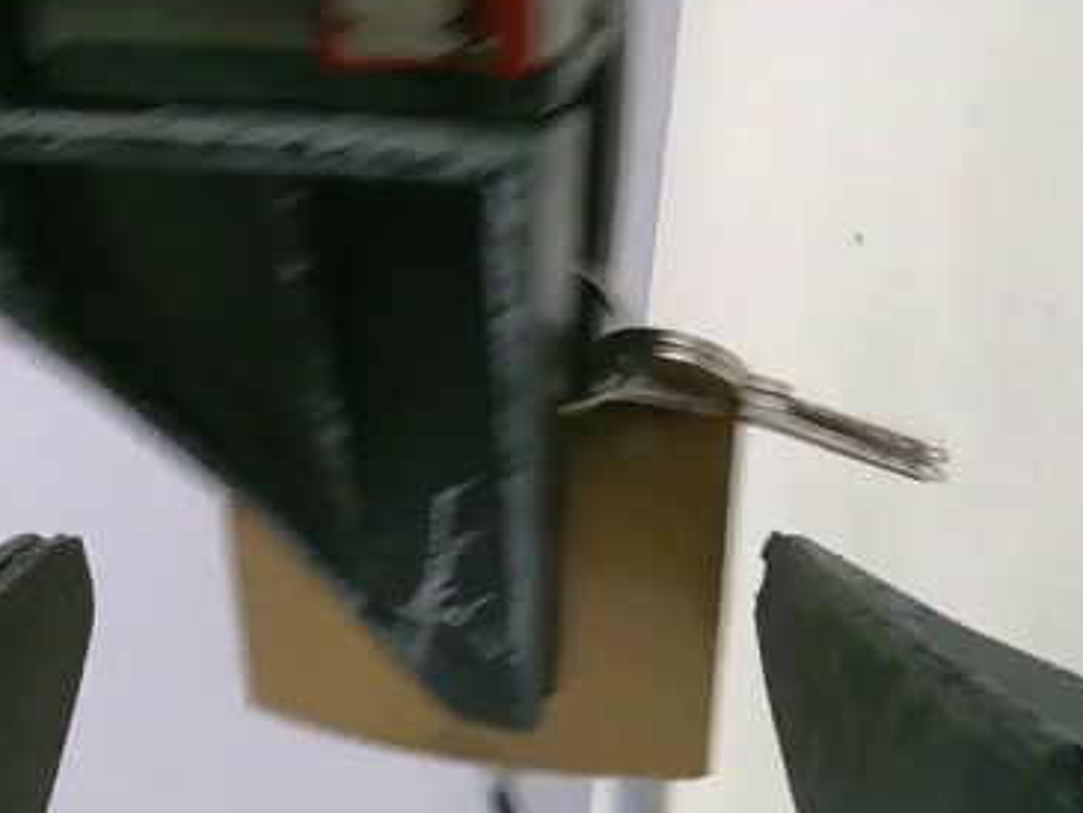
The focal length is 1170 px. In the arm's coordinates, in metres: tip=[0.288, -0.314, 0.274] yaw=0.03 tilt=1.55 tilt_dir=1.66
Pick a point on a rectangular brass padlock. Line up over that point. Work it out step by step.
Rectangular brass padlock: pixel (648, 470)
Going straight down, the gripper lands at: (417, 565)
Error right in the image ≈ 0.025 m
Error up in the image ≈ 0.002 m
Image right, in the arm's axes = (cos(yaw), sin(yaw)) = (cos(0.03), sin(0.03)) = (1.000, 0.030)
Image up, in the arm's axes = (-sin(yaw), cos(yaw)) = (-0.030, 1.000)
Move = error right · image right + error up · image up = 0.025 · (1.000, 0.030) + 0.002 · (-0.030, 1.000) = (0.025, 0.003) m
New position = tip + move = (0.288, -0.314) + (0.025, 0.003) = (0.313, -0.311) m
Distance to move = √(0.025² + 0.003²) = 0.025 m
Lined up already (within 0.02 m)? 0.025 ≥ 0.02, so no
